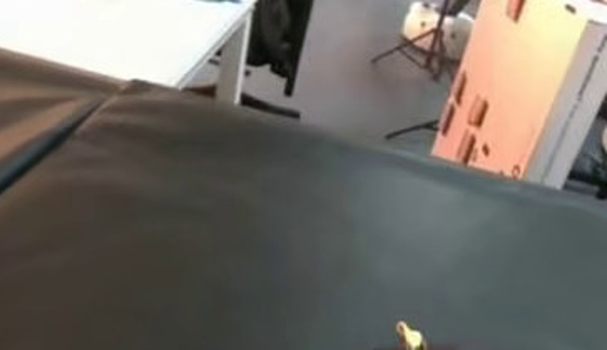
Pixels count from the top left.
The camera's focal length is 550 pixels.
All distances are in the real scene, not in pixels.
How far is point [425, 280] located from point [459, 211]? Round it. 4 in
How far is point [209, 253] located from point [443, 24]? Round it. 138 in
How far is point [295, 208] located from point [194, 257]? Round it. 4 in
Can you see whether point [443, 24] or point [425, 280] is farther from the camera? point [443, 24]
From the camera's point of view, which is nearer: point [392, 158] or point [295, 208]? point [295, 208]
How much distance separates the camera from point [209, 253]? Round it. 15 in
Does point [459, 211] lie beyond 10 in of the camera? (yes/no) yes
